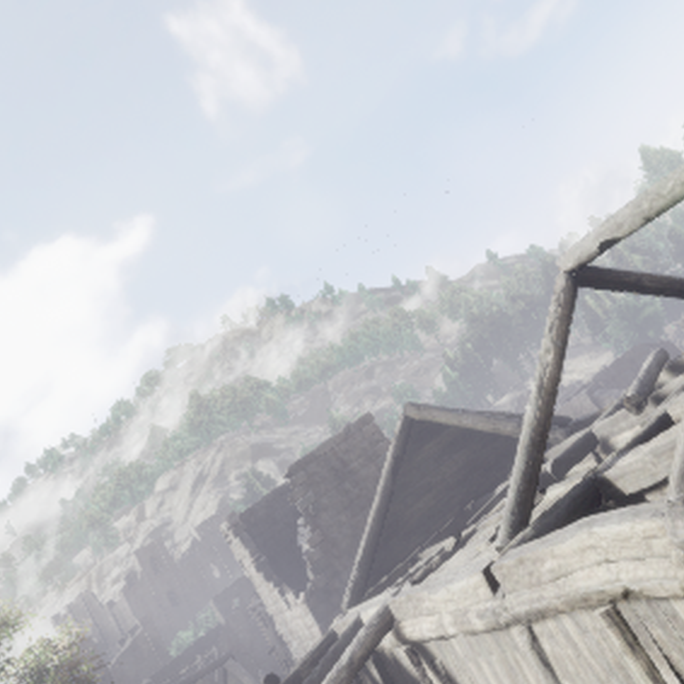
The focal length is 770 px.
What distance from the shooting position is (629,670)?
1006 centimetres

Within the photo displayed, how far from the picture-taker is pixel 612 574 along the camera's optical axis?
9322 millimetres

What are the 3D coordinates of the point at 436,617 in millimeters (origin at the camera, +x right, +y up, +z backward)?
(1687, -4589, -14532)

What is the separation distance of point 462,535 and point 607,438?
14.2ft

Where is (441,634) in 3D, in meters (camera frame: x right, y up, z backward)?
(1.76, -4.84, -14.49)

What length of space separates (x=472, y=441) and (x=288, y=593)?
12.0 m

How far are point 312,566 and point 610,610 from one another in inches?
825

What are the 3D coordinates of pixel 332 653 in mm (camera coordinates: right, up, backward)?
(-128, -6337, -18000)

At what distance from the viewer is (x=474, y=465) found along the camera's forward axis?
2301 cm

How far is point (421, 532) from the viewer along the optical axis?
2195cm

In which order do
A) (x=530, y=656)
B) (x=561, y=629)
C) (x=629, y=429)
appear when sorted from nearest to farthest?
(x=561, y=629) → (x=530, y=656) → (x=629, y=429)

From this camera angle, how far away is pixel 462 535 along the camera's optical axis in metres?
17.4

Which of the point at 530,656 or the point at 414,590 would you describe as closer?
the point at 530,656

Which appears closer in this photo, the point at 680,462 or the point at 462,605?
the point at 680,462

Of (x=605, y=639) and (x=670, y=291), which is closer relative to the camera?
(x=605, y=639)

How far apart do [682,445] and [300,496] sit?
23.0 metres

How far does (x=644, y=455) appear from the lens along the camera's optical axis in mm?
11406

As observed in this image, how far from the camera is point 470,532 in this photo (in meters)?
17.4

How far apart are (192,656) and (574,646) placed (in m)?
79.6

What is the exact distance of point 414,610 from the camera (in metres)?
15.3

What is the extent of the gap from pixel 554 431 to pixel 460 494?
3479mm

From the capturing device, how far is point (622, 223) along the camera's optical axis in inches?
493

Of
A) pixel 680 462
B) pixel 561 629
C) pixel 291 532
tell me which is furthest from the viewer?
pixel 291 532
